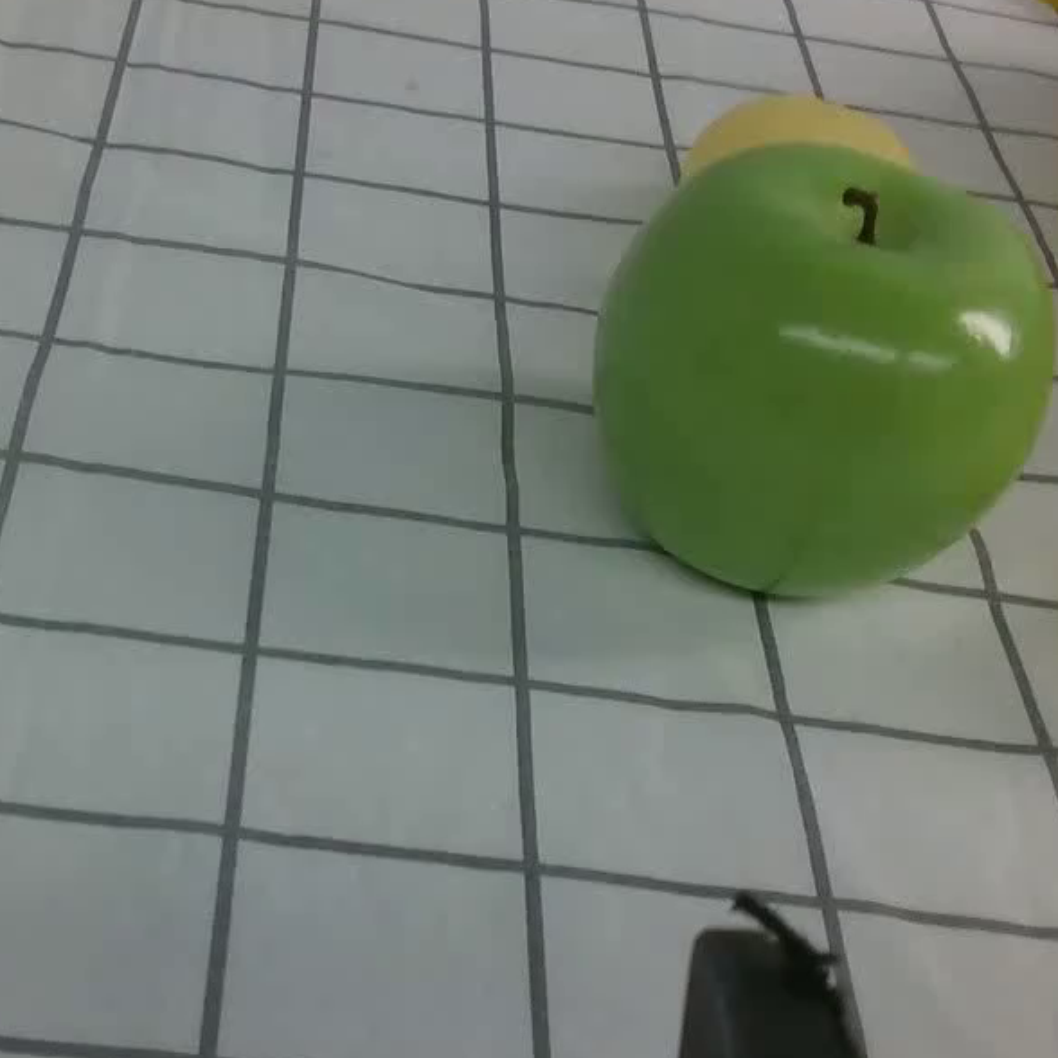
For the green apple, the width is 8 cm.
